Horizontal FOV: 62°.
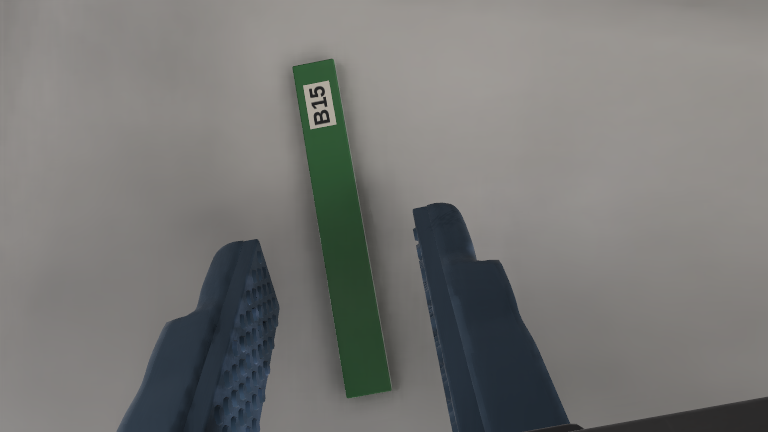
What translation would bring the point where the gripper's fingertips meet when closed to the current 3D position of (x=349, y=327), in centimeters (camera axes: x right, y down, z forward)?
(0.0, 2.2, 3.2)

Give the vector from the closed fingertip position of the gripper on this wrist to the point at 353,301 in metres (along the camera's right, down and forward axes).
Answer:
(0.001, 0.014, 0.033)

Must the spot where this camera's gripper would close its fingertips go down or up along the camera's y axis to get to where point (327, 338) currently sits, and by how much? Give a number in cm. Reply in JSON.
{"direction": "down", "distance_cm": 2.5}

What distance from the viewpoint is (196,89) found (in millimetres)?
202

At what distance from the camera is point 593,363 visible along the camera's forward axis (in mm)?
182

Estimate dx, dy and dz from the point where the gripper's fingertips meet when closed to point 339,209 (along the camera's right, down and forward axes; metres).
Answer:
(-0.004, -0.012, 0.037)

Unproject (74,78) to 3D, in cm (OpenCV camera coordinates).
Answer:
(-9.8, -4.4, 20.5)

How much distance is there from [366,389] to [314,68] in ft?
0.315

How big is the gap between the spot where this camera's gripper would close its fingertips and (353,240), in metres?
0.036

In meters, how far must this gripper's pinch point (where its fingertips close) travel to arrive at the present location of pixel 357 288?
0.035

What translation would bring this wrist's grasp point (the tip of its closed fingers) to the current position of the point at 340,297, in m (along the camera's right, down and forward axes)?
(-0.003, 0.013, 0.033)

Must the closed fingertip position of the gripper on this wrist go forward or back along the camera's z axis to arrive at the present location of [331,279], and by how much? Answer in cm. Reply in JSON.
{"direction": "forward", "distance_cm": 3.4}

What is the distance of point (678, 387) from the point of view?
7.06 inches

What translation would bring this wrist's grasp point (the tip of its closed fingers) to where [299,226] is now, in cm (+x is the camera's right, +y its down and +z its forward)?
(-1.6, -0.7, 4.1)

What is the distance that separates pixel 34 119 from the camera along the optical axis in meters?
0.204

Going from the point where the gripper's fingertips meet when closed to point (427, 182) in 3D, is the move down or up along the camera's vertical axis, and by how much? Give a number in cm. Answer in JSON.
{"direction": "up", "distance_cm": 2.0}

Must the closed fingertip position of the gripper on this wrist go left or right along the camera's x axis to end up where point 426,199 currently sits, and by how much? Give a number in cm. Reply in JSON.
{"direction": "right", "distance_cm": 2.2}

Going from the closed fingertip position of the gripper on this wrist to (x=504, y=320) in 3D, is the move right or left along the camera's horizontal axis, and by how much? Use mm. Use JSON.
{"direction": "right", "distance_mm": 29}
